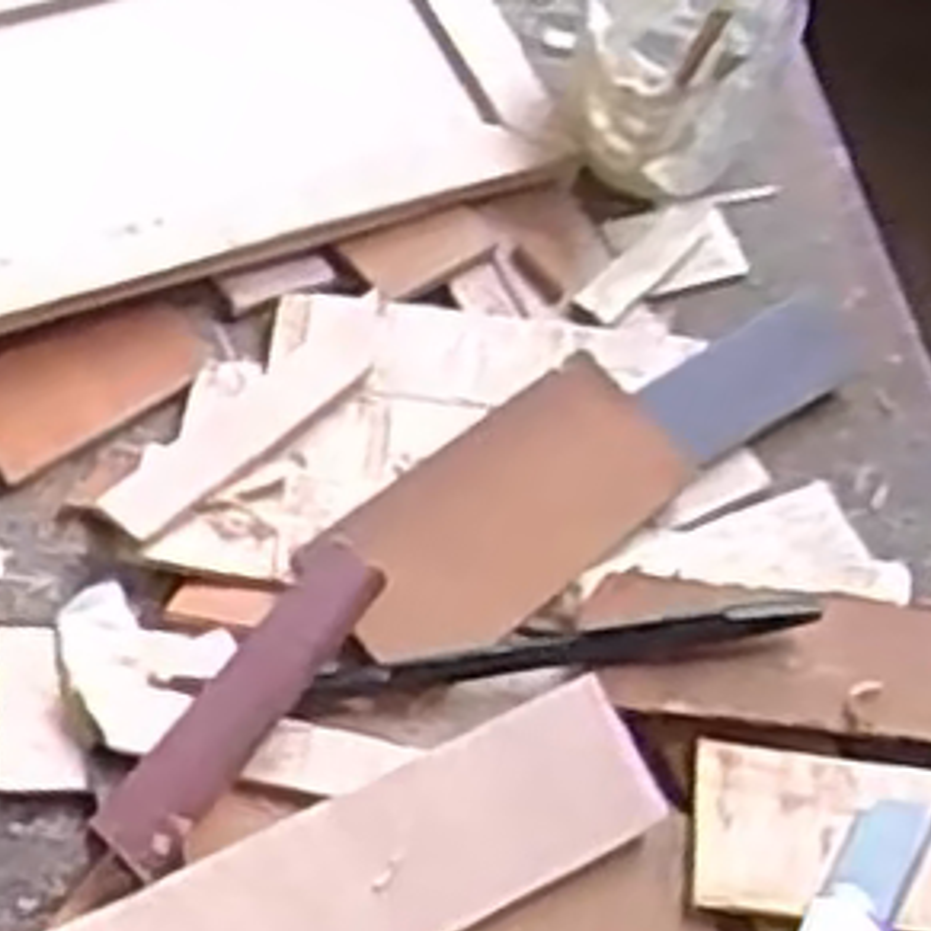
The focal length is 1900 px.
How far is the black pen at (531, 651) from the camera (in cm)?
49.7
